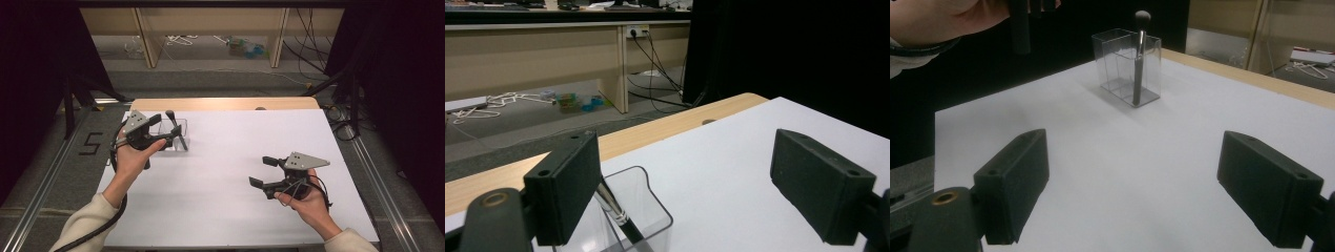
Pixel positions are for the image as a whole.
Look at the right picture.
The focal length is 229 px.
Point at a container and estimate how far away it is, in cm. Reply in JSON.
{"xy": [1121, 67], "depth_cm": 36.3}
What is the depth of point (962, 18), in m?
0.278
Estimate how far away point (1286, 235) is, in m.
0.066
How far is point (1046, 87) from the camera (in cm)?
49.2
